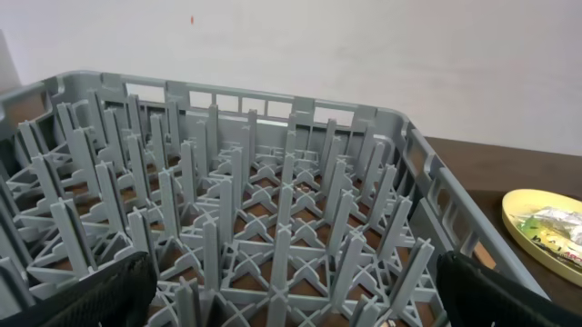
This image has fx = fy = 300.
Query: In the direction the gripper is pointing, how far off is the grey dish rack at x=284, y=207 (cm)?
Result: The grey dish rack at x=284, y=207 is 14.7 cm ahead.
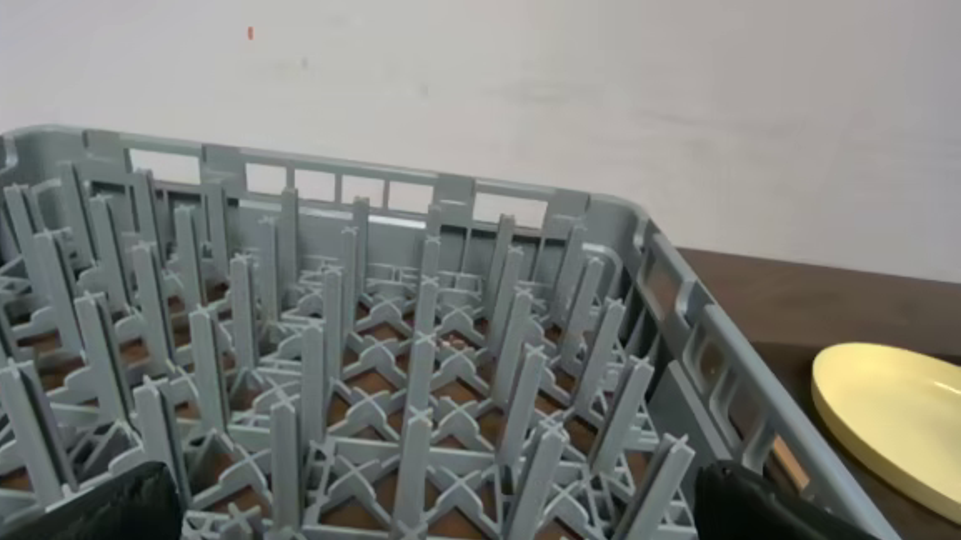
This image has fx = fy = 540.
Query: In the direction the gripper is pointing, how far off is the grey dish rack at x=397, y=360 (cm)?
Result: The grey dish rack at x=397, y=360 is 24.8 cm ahead.
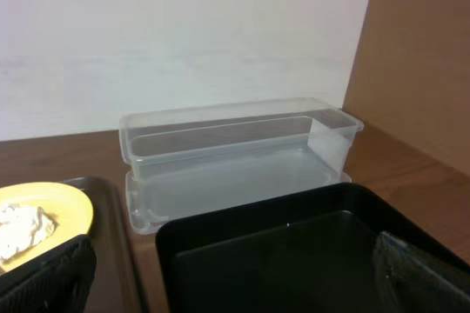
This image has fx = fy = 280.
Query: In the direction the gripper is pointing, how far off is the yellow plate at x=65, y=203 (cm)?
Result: The yellow plate at x=65, y=203 is 23.5 cm ahead.
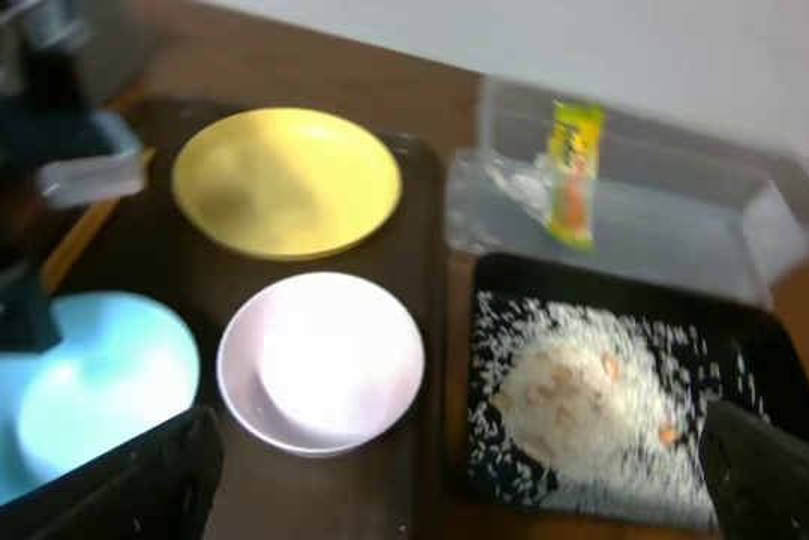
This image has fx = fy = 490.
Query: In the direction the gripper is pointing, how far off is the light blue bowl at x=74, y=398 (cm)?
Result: The light blue bowl at x=74, y=398 is 15.5 cm ahead.
